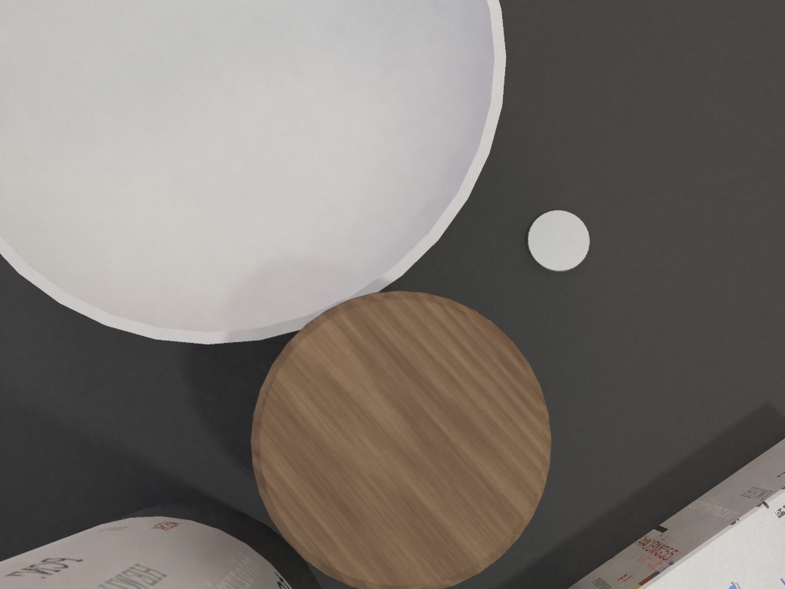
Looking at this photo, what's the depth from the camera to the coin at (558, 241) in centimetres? 28.4 cm
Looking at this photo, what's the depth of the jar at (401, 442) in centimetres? 18.2 cm
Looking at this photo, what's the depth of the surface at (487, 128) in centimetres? 24.1 cm
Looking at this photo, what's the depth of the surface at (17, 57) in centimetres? 26.7 cm
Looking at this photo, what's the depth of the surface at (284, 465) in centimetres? 18.1 cm
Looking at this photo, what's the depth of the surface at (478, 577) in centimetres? 27.3 cm
